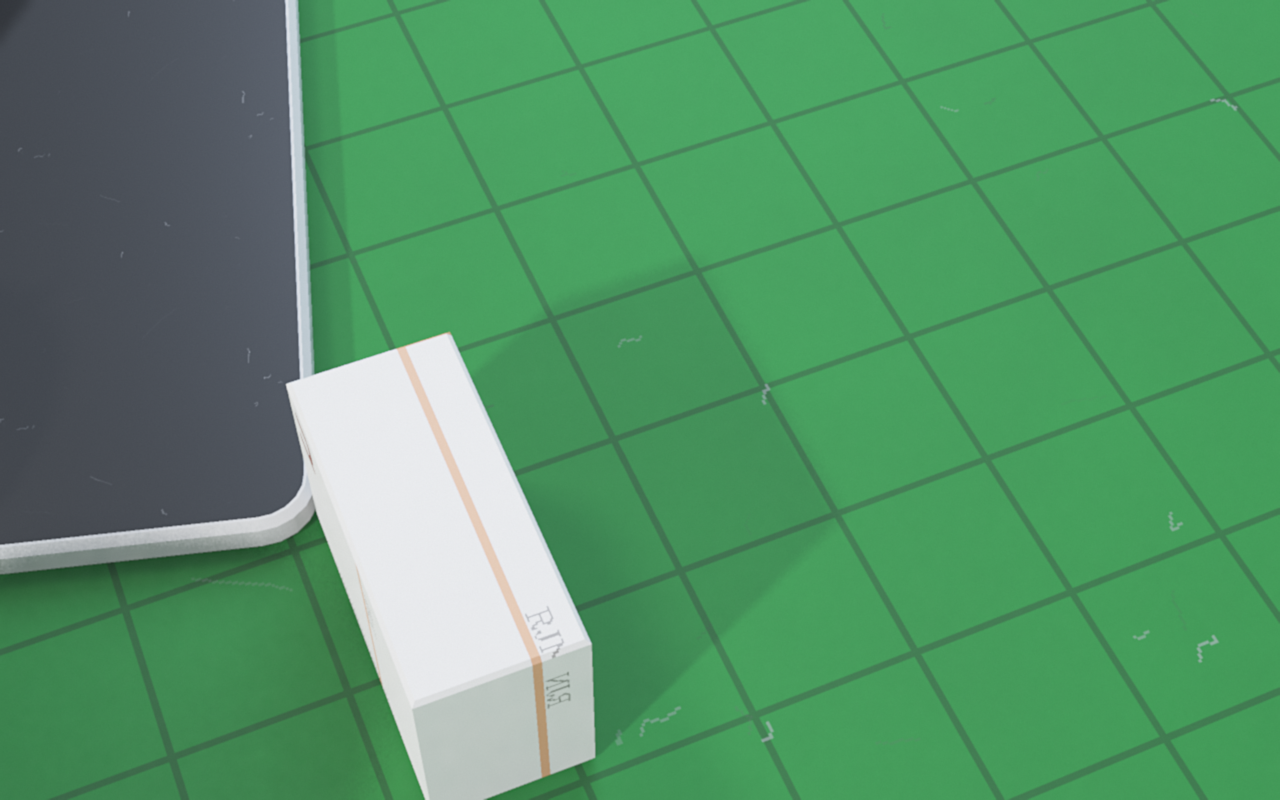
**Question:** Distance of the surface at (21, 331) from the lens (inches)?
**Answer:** about 15 inches

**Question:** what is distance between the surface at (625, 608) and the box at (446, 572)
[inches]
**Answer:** about 2 inches

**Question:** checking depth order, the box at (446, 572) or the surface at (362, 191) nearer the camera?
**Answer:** the box at (446, 572)

